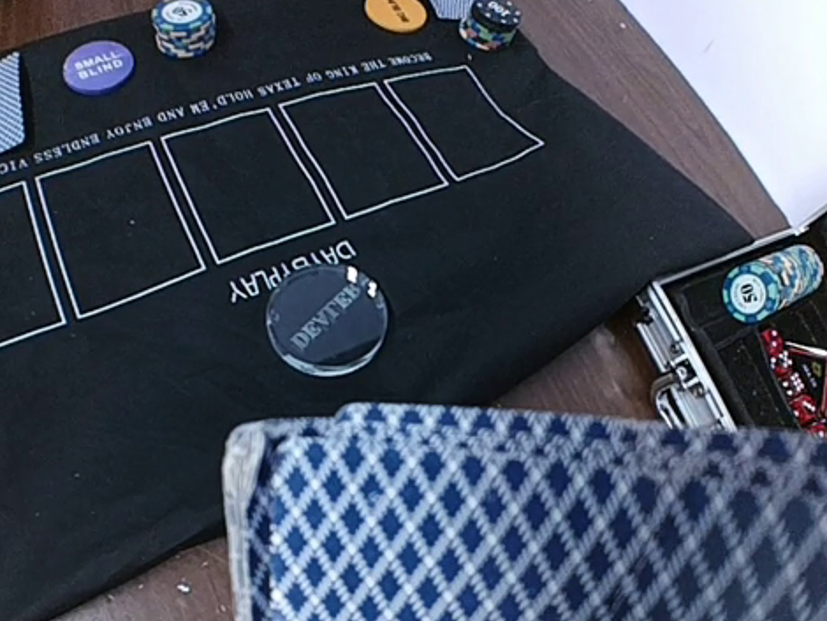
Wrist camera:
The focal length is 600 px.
- how wide the dealer button at <328, 317> is?
- 0.060 m
- From where this photo was taken, how far away is the purple small-blind button at <99, 69>?
- 0.302 m
- What's the range from the camera to the dealer button at <328, 317>?
- 0.290 m
